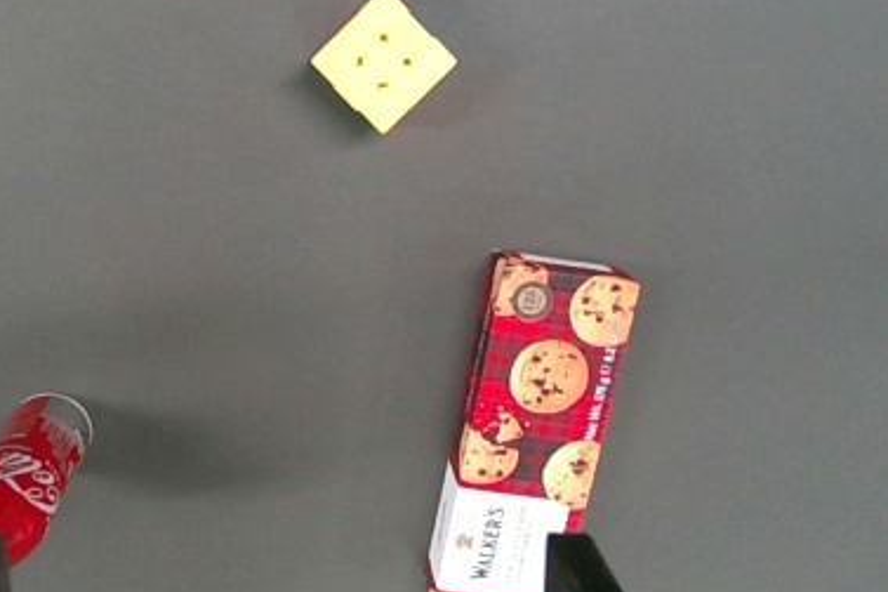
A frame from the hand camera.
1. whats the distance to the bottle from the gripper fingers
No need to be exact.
0.36 m
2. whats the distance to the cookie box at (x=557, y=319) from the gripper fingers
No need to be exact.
0.41 m
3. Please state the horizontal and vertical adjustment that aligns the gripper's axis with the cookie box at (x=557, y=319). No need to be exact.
right: 0.15 m; down: 0.04 m
